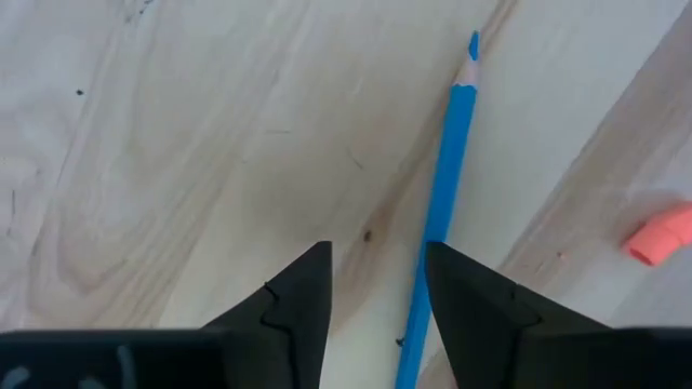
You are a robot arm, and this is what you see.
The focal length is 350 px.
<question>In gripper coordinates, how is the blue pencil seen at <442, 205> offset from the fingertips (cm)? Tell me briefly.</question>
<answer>It's 1.9 cm right, 1.5 cm up and 0.6 cm forward.</answer>
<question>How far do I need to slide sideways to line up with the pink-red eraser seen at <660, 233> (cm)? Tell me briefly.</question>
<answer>Just about 8.6 cm right.</answer>
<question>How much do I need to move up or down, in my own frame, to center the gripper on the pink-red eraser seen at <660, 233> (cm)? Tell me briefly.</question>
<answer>Estimate: 0.8 cm up.</answer>
